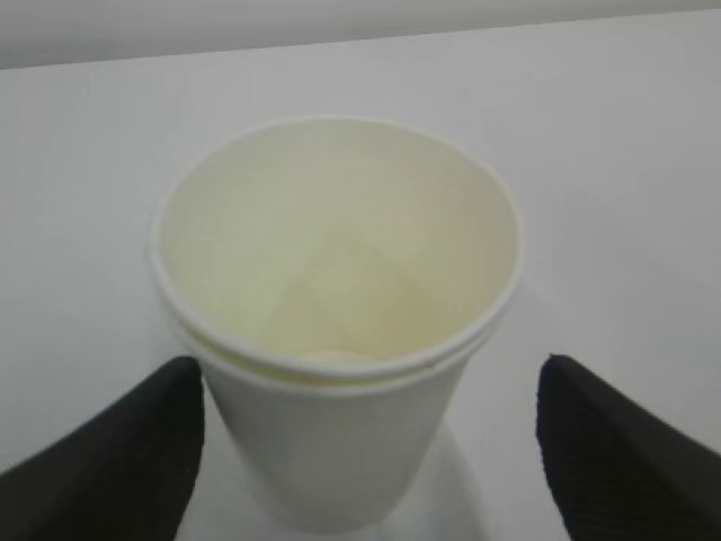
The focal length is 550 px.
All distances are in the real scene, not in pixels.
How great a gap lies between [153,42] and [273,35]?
7.6cm

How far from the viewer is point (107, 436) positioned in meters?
0.080

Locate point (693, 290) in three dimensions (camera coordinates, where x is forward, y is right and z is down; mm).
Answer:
(211, 126, 14)

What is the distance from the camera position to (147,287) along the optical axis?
19.8 cm

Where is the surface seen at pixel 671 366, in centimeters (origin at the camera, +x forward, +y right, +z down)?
(18.4, 10.2, 3.8)

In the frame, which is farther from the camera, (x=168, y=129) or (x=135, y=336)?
(x=168, y=129)

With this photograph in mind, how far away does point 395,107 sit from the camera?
304 millimetres

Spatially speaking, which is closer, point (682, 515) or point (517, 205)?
point (682, 515)

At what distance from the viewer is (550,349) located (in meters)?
0.186

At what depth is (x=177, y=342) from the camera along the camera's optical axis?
182 millimetres

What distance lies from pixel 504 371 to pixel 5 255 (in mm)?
183

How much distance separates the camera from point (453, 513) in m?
0.145

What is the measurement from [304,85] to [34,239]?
0.547 ft

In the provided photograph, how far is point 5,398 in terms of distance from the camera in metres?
0.163

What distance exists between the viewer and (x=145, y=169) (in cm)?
25.0

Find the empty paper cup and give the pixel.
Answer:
(339, 328)

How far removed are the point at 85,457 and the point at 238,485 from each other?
0.263 feet
